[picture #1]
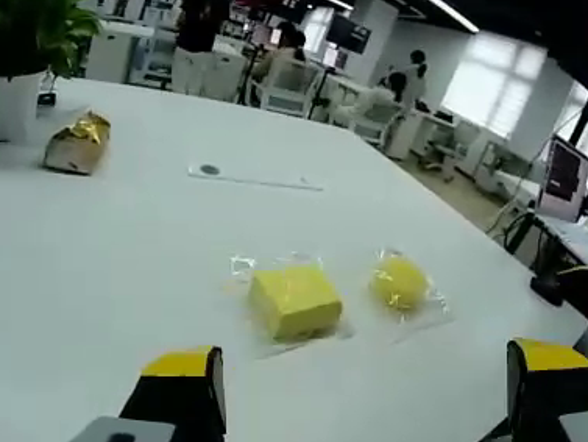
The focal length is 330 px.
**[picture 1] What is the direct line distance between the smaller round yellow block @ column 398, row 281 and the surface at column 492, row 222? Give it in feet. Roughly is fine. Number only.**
12

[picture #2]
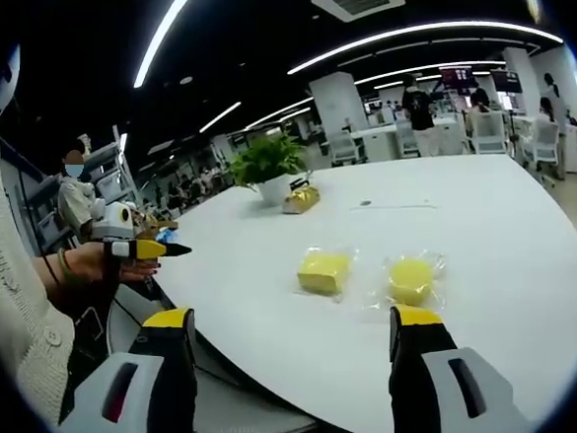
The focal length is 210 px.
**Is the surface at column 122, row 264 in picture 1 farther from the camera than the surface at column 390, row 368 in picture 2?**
Yes

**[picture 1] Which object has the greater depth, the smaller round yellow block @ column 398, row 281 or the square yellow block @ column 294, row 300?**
smaller round yellow block

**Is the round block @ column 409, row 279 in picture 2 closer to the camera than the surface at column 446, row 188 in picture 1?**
Yes

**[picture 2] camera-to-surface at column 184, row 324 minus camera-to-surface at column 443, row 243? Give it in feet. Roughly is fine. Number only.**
-1

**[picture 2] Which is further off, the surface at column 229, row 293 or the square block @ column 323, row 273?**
surface at column 229, row 293

